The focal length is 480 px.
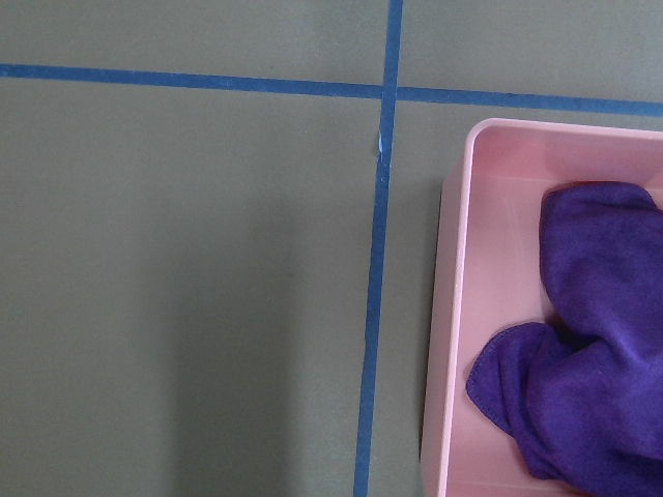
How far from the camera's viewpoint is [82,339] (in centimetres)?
35.3

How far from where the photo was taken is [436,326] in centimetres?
30.7

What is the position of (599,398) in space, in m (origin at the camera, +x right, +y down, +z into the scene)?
(0.164, 0.093, 0.295)

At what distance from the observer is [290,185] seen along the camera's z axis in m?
0.35

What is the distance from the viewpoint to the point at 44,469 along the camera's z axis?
35.4 cm

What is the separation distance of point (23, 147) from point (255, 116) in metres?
0.17

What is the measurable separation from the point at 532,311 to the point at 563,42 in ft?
0.64

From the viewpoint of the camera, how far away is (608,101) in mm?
344

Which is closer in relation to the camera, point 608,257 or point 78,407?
point 608,257

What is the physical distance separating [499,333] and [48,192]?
0.34 meters

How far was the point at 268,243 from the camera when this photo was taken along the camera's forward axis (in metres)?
0.35

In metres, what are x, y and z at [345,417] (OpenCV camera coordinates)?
(0.009, 0.124, 0.347)

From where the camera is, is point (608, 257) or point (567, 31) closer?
point (608, 257)

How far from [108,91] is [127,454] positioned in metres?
0.27

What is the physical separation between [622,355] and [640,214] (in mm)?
99

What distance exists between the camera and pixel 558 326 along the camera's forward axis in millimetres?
339

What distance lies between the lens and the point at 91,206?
1.156 feet

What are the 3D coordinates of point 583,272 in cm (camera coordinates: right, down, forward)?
(16.6, 1.7, 31.7)

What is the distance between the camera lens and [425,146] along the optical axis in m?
0.35

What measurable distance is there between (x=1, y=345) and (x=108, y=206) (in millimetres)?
131
